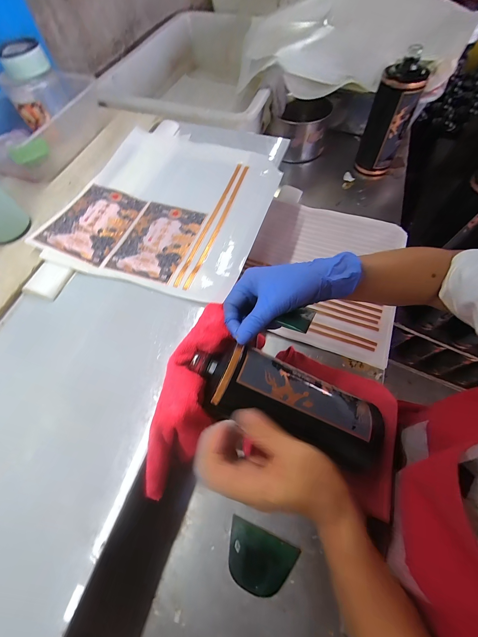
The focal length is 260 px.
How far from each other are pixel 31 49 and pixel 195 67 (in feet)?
1.913

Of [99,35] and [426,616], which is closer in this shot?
[426,616]

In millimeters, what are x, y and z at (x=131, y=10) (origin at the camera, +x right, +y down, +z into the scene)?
(-265, -758, 642)

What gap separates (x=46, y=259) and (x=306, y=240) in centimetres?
43.0

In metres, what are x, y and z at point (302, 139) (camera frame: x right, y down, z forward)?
(0.137, -0.385, 0.562)

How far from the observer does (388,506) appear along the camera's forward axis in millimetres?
277

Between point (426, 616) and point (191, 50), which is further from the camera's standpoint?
point (191, 50)

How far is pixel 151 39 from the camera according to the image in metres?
0.724

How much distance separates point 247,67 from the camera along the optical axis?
24.83 inches

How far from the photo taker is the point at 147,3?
696mm

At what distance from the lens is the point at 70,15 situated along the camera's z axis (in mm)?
528

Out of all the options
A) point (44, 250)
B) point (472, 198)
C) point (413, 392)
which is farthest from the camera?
point (413, 392)

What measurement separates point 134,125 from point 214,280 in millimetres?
349

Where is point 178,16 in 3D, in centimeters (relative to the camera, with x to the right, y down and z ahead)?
(-16.9, -84.3, 72.8)

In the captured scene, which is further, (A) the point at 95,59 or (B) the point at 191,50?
(B) the point at 191,50

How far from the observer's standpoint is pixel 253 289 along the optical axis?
0.273 meters

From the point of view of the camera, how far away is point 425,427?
11.36 inches

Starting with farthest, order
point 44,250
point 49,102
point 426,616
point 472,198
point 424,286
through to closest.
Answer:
point 472,198
point 49,102
point 44,250
point 424,286
point 426,616

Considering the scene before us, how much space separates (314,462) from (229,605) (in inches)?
9.12

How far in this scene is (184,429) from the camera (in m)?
0.249

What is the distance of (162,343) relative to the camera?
0.303 metres

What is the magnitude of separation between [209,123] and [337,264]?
42.4cm

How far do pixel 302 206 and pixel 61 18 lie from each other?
1.947 feet
